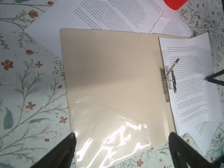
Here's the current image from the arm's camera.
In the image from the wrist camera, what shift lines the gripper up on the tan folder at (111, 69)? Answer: Correction is 2.4 cm to the left and 1.1 cm up.
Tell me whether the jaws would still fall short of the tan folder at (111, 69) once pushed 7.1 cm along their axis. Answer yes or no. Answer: Yes
